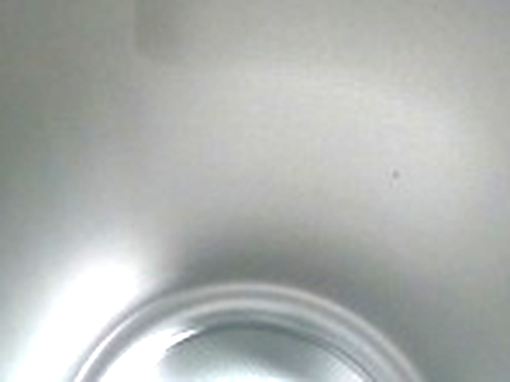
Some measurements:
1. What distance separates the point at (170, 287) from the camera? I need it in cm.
12.7
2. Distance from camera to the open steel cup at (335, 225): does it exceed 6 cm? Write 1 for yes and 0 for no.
1
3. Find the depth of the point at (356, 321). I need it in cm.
12.7
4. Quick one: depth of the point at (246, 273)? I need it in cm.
13.0
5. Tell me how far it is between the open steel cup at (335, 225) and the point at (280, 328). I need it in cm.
2.2
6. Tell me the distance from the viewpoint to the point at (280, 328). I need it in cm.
13.1
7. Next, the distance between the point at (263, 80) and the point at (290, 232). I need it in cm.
2.8
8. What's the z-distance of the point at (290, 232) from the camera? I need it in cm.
12.4
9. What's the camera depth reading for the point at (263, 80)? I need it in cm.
10.8
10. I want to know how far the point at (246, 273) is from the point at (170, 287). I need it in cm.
1.3
